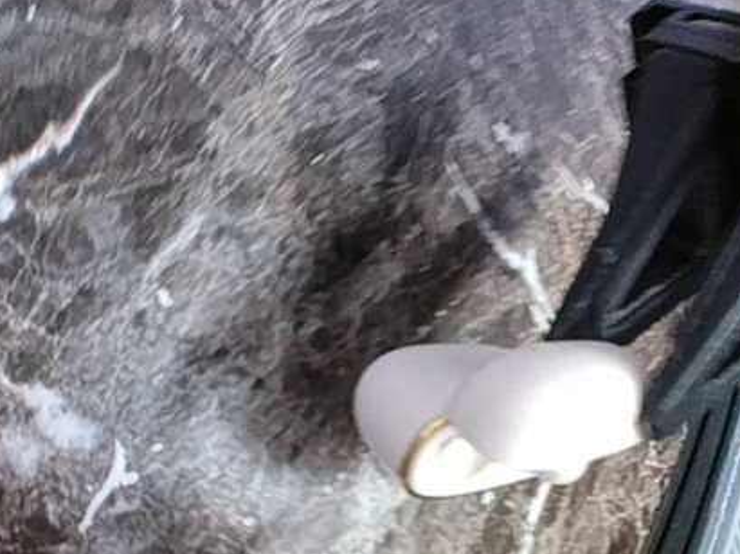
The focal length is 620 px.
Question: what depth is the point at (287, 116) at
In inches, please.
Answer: 6 in

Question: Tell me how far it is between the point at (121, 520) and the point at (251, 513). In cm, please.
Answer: 3 cm

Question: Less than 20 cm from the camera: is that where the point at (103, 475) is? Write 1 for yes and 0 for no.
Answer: 1

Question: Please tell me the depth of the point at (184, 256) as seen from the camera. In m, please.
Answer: 0.12 m

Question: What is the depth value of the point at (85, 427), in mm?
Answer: 102 mm

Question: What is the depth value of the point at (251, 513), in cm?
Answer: 12 cm

